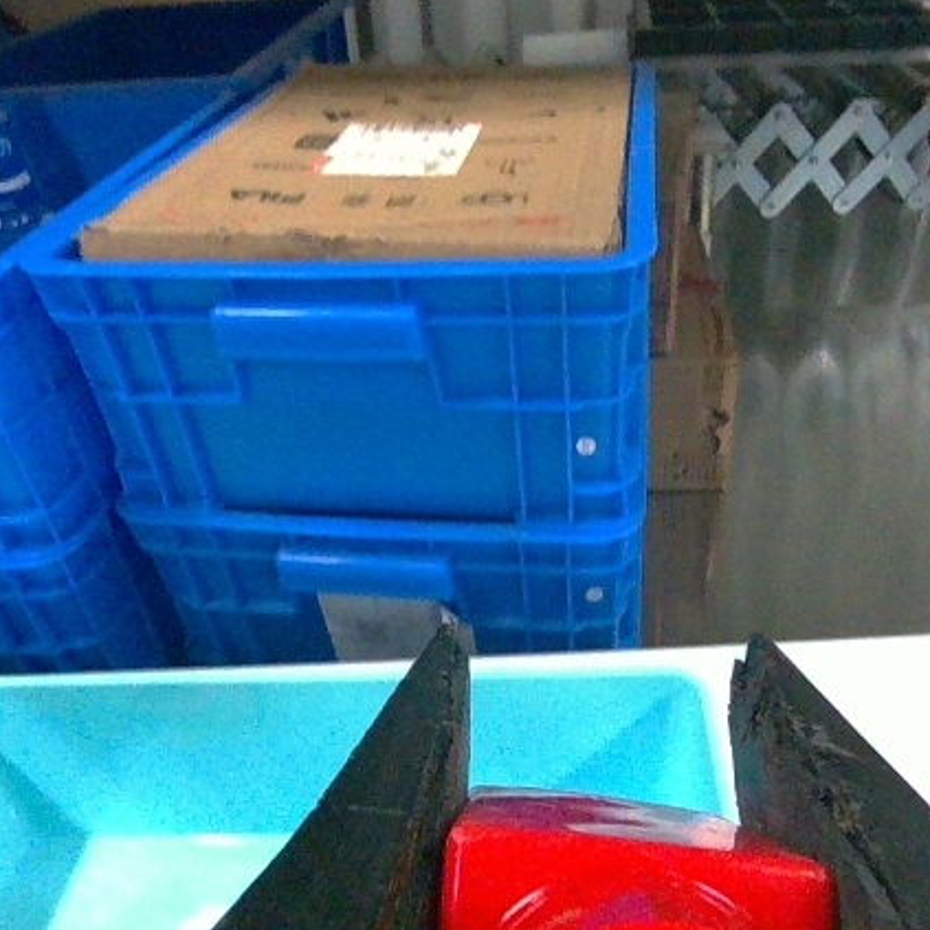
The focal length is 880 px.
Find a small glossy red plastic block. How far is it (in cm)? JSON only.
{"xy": [561, 878], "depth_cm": 7.1}
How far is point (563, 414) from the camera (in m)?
0.455
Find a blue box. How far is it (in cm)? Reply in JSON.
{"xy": [473, 388], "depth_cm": 45.1}
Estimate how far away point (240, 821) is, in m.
0.401
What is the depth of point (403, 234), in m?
0.466
